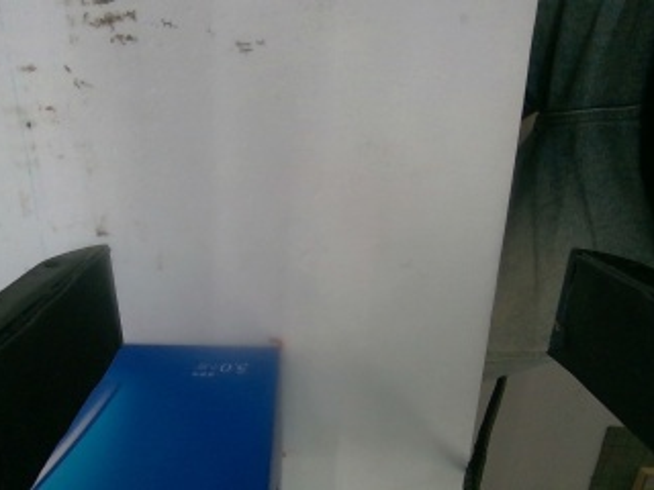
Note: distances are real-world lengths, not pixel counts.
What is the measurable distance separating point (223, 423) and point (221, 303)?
0.087 metres

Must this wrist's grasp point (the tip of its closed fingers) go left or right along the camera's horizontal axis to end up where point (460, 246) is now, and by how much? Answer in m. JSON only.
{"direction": "right", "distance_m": 0.085}

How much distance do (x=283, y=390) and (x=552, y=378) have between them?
39.21 inches

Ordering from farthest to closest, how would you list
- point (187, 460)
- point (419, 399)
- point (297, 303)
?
point (419, 399), point (297, 303), point (187, 460)

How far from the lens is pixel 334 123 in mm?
266

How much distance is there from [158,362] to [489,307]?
22.2cm

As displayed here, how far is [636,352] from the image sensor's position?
77 mm

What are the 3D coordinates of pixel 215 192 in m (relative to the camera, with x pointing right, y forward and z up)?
(-0.070, 0.272, 0.032)

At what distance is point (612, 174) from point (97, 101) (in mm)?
402

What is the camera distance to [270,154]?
26.8 cm

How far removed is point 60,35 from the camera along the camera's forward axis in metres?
0.239

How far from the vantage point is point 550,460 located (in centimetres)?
118.4

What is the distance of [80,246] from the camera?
0.275 m

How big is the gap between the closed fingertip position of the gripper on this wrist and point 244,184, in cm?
17.2

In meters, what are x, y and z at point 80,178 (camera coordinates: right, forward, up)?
(-0.153, 0.263, 0.041)

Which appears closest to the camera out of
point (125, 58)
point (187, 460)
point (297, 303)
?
point (187, 460)

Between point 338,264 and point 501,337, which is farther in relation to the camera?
point 501,337

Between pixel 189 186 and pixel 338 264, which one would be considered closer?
pixel 189 186

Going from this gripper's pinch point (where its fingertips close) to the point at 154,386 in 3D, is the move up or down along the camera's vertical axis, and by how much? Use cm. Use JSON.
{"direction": "down", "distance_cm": 7.6}

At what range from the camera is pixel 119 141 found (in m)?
0.258

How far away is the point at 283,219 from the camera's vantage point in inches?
11.03

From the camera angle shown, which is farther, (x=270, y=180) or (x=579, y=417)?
(x=579, y=417)

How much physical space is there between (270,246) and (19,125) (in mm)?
169

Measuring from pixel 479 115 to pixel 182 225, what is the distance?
193 millimetres

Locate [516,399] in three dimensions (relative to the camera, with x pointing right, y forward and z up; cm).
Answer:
(45.7, 111.8, -37.7)

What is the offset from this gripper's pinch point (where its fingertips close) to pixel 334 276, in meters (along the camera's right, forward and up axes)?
(0.004, 0.180, -0.013)

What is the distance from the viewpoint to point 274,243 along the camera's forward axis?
11.19 inches
